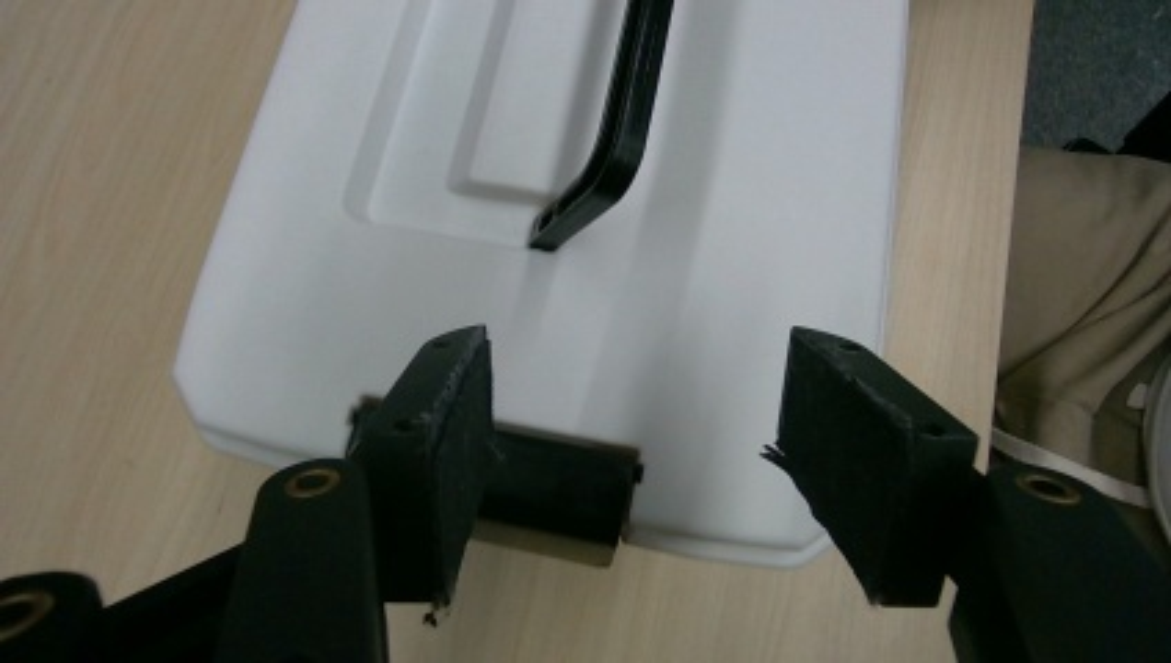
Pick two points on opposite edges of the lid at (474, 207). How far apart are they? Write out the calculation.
Actual span ≈ 17.4 cm
Endpoints: (243, 157), (885, 298)
Span in pixels = √((885 - 243)² + (298 - 157)²) = 657 px
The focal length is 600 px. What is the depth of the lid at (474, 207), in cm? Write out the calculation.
Depth = focal length · actual span / span in pixels = 600 · 17.4 / 657 = 15.9 cm
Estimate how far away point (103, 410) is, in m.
0.300
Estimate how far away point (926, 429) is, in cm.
7.1
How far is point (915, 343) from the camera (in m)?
0.288
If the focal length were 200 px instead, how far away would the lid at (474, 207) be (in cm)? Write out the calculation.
Depth = focal length · actual span / span in pixels = 200 · 17.4 / 657 = 5.3 cm
